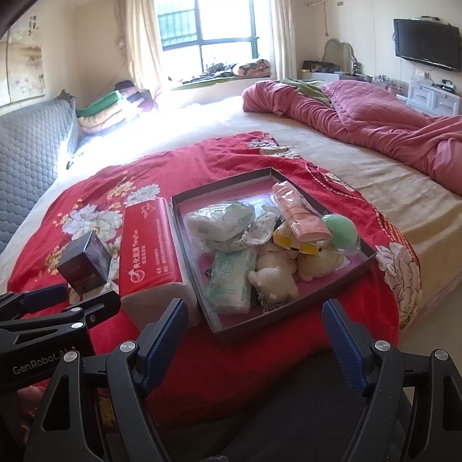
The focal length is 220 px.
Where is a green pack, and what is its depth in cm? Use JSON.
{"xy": [232, 281], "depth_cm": 22.4}
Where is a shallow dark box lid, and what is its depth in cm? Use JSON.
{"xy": [226, 183], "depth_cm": 43.5}
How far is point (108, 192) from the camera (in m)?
0.529
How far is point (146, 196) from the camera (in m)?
0.481
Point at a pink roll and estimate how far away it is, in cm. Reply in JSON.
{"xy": [297, 214], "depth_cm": 23.3}
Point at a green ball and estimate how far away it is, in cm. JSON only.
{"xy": [340, 230], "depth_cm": 24.5}
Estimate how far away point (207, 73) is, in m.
2.504
